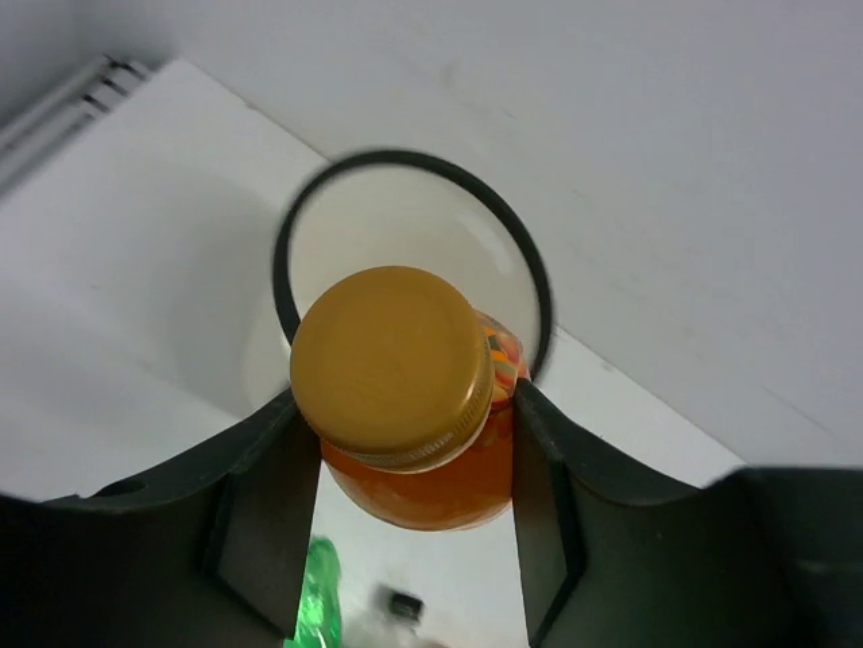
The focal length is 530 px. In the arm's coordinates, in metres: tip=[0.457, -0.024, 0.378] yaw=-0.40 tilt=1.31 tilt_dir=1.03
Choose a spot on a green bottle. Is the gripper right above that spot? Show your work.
Green bottle: pixel (318, 620)
Where the gripper would land: (229, 497)
Error right in the image ≈ 0.075 m
Error up in the image ≈ -0.095 m
Image right, in the arm's axes = (cos(yaw), sin(yaw)) = (cos(-0.40), sin(-0.40)) = (0.921, -0.389)
Image up, in the arm's axes = (-sin(yaw), cos(yaw)) = (0.389, 0.921)
Move = error right × image right + error up × image up = 0.075 × (0.921, -0.389) + (-0.095) × (0.389, 0.921) = (0.032, -0.117) m
Goal = tip + move = (0.457, -0.024) + (0.032, -0.117) = (0.489, -0.141) m
Distance to move = √(0.032² + (-0.117)²) = 0.121 m
Lined up (within 0.02 m)? 0.121 ≥ 0.02, so no
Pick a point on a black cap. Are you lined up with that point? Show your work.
Black cap: pixel (402, 606)
Where the gripper would land: (229, 497)
Error right in the image ≈ 0.156 m
Error up in the image ≈ -0.091 m
Image right, in the arm's axes = (cos(yaw), sin(yaw)) = (cos(-0.40), sin(-0.40)) = (0.921, -0.389)
Image up, in the arm's axes = (-sin(yaw), cos(yaw)) = (0.389, 0.921)
Move = error right × image right + error up × image up = 0.156 × (0.921, -0.389) + (-0.091) × (0.389, 0.921) = (0.108, -0.144) m
Goal = tip + move = (0.457, -0.024) + (0.108, -0.144) = (0.565, -0.168) m
Distance to move = √(0.108² + (-0.144)²) = 0.180 m
Lined up (within 0.02 m)? 0.180 ≥ 0.02, so no
